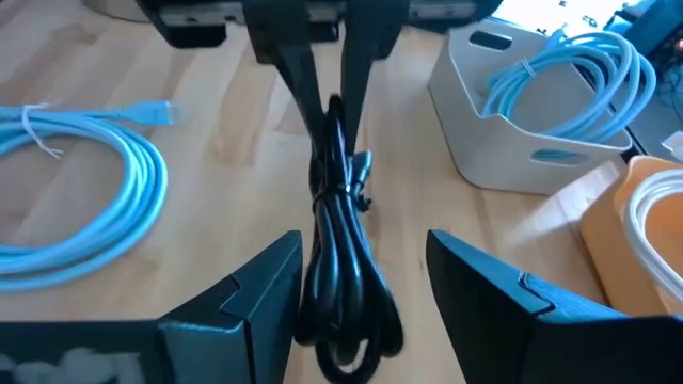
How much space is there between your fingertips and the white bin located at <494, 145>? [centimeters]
23.7
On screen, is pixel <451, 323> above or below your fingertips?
below
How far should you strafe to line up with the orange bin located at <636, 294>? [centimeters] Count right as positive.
+22.2
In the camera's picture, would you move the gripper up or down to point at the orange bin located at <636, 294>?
down
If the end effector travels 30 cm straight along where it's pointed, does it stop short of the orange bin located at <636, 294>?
no
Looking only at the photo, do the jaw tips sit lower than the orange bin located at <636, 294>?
no
